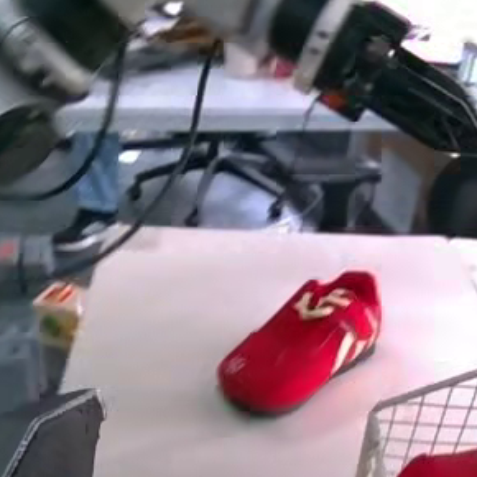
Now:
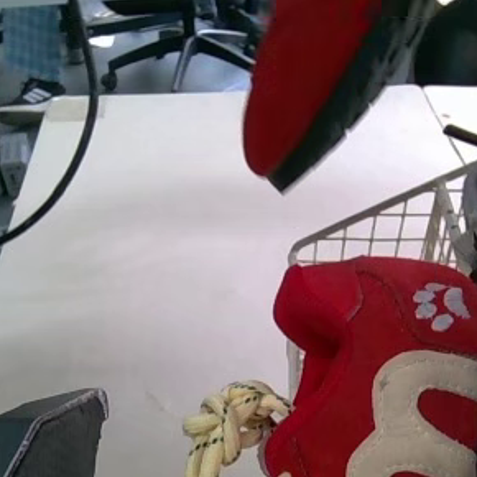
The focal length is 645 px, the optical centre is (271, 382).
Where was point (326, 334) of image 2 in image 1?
out of view
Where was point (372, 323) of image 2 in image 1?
out of view
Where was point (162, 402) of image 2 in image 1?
out of view
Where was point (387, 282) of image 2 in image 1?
out of view
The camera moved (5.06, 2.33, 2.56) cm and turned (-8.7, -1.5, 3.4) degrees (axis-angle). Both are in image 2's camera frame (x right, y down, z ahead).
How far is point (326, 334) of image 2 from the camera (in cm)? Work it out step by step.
Same point in image 1: out of view, so can't triangulate
Estimated depth: about 18.5 cm
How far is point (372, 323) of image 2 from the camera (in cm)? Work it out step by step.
Same point in image 1: out of view, so can't triangulate
Estimated depth: about 17.4 cm
